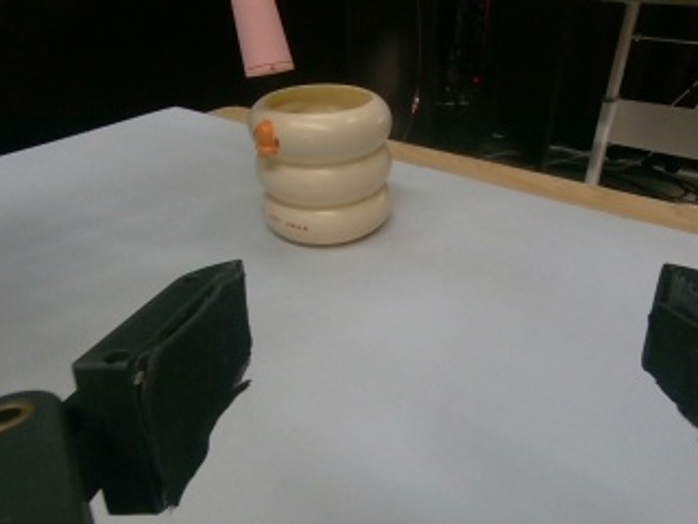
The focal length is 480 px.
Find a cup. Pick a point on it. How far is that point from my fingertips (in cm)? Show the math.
Where the fingertips would meet: pixel (436, 289), depth ~ 11.2 cm
Cup: pixel (323, 164), depth ~ 32.1 cm
Forward = object depth - fingertip depth = 32.1 - 11.2 = 20.9 cm
Right of the fingertips ~ -5.9 cm
Down from the fingertips ~ -7.2 cm
Total distance = sqrt(forward**2 + right**2 + down**2) = sqrt(20.9**2 + (-5.9)**2 + (-7.2)**2) = 22.9 cm
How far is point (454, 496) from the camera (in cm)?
19.8
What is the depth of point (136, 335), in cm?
6.5
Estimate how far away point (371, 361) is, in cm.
26.2
